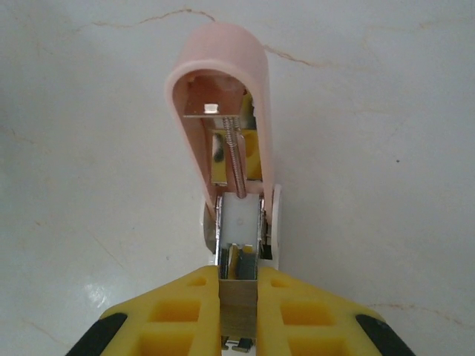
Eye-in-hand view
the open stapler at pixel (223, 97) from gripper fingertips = 2.3 inches
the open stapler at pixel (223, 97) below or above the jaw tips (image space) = above
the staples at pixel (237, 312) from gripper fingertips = 0.4 inches
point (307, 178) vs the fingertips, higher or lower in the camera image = higher
